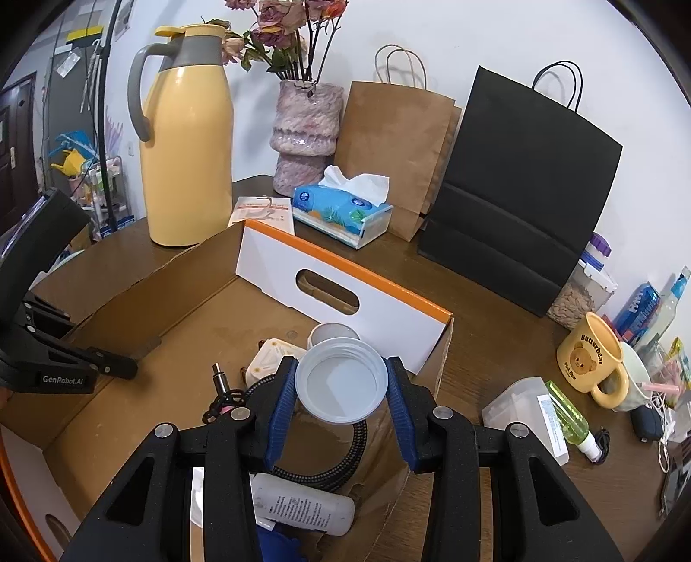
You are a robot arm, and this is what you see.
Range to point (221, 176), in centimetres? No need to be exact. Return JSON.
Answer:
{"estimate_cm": 30}
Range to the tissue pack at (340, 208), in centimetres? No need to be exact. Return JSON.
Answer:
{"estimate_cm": 36}
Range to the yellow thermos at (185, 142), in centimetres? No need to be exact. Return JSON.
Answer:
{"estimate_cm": 23}
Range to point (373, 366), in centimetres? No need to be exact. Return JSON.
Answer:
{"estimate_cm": 11}
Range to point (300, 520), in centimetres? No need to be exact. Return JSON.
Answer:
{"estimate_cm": 10}
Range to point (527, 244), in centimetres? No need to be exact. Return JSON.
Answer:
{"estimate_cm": 32}
